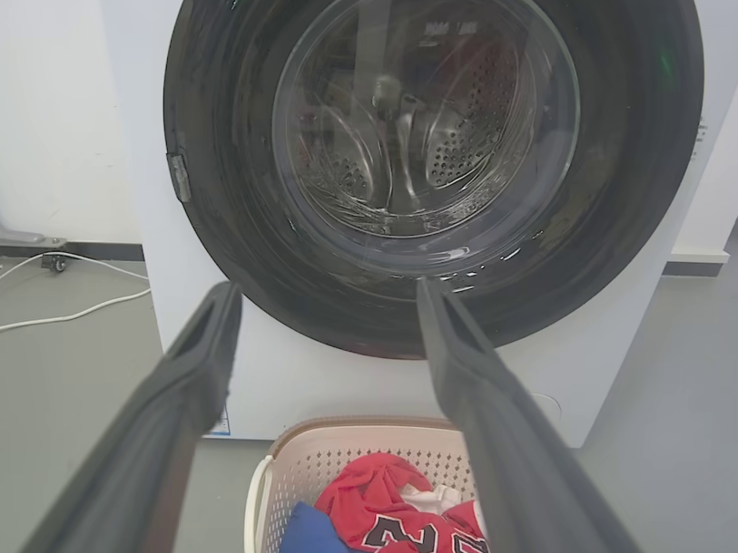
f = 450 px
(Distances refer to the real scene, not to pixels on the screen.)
A straight line from point (425, 453) to point (67, 460) would be 527 mm long.
The depth of point (304, 335) is 527 mm.
The camera sees point (698, 483) at a depth of 689 mm.
The difference in camera distance, point (21, 298) minus point (425, 453), is 414 mm.
